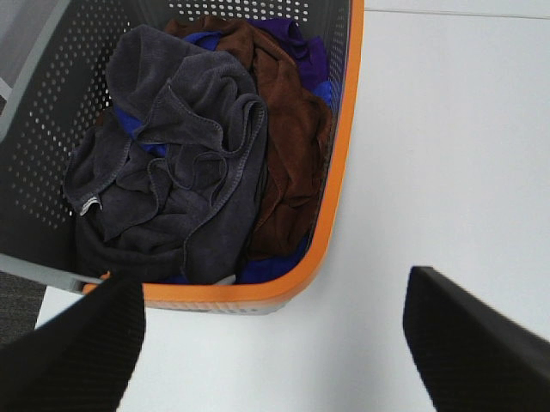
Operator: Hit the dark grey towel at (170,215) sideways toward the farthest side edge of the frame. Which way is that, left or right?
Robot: Right.
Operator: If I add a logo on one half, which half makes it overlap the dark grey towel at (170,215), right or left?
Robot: Left.
